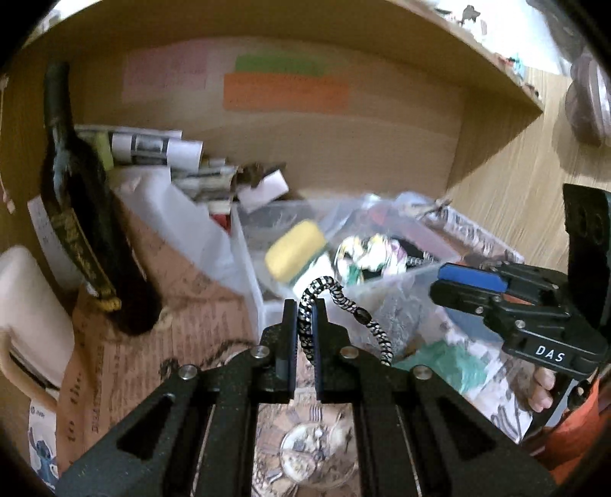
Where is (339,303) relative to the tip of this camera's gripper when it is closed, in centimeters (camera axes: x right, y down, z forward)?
(2.0, -0.2, 0.4)

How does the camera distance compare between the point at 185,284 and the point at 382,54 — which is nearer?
the point at 185,284

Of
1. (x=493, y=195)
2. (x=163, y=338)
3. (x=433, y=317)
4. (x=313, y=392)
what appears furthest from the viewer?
(x=493, y=195)

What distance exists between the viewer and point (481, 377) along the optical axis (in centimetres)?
14.9

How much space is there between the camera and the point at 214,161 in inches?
12.03

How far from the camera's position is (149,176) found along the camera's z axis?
0.681ft

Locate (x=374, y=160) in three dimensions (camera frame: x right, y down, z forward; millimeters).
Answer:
(138, -173, 435)

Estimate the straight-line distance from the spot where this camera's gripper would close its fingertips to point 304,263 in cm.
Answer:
9.9

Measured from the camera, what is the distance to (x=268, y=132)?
0.35m

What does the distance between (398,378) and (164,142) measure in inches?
10.90

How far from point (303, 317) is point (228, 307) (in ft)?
0.55

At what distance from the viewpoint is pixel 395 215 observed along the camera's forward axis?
0.36m

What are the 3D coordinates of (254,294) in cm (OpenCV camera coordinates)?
(-3.8, 3.5, 16.9)

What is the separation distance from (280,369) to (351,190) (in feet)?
1.42

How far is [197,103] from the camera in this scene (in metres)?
0.29

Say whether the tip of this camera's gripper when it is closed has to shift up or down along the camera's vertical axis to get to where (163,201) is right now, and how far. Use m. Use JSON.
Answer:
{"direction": "up", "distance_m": 0.086}

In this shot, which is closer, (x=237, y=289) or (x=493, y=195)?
(x=237, y=289)

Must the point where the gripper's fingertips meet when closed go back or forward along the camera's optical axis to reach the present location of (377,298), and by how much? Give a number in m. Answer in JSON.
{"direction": "forward", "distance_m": 0.084}

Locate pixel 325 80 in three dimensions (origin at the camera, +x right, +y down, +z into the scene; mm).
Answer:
(33, -277, 320)

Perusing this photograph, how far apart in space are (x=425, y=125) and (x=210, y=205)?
1.488ft

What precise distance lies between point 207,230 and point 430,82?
50.9 cm

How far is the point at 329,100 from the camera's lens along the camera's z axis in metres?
0.34

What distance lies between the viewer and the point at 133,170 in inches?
7.75

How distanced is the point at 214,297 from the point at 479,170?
0.57m

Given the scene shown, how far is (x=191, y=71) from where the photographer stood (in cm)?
25.0

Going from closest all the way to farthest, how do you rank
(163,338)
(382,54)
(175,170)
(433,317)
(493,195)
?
(163,338)
(175,170)
(433,317)
(382,54)
(493,195)

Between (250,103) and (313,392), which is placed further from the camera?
(250,103)
